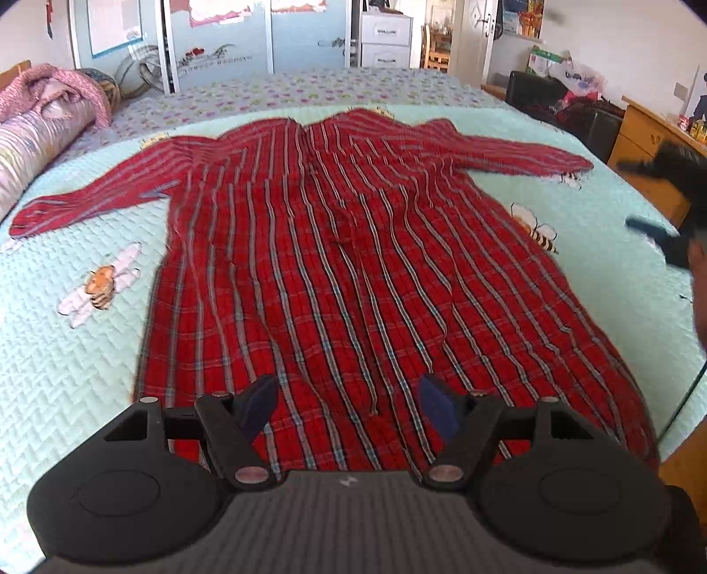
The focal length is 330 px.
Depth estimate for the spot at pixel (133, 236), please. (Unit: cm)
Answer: 38.2
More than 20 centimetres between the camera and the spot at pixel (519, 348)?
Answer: yes
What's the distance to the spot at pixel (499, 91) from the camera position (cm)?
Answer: 161.7
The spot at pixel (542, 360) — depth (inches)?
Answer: 9.8
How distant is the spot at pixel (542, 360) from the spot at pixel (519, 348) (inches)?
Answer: 1.0
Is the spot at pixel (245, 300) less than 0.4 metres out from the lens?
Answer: yes
